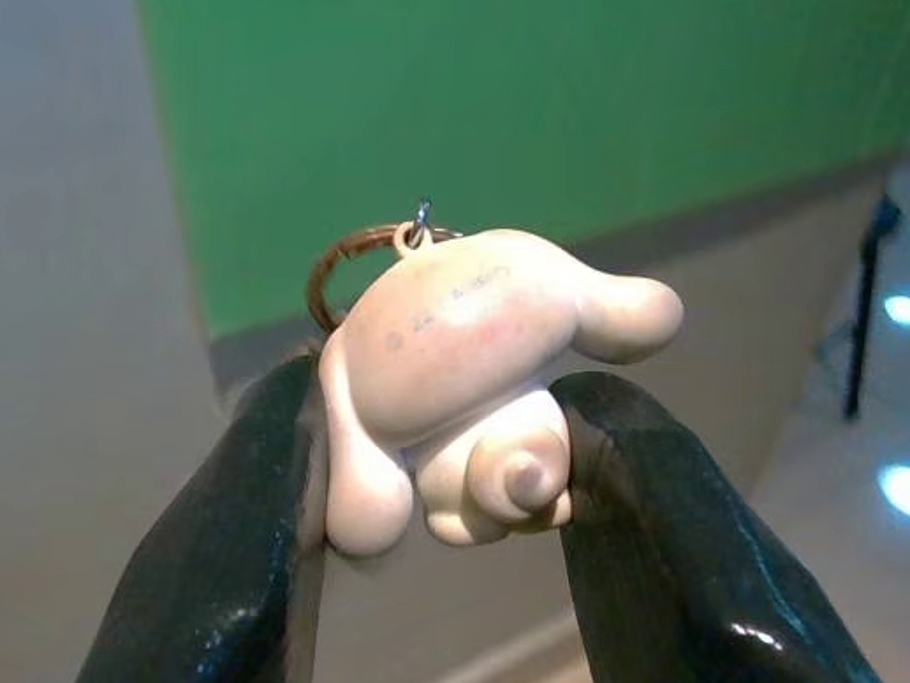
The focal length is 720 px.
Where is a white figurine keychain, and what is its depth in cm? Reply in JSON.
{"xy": [439, 365], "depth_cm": 8.2}
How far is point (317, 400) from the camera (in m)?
0.088
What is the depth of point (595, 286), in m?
0.090
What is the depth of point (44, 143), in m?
0.311
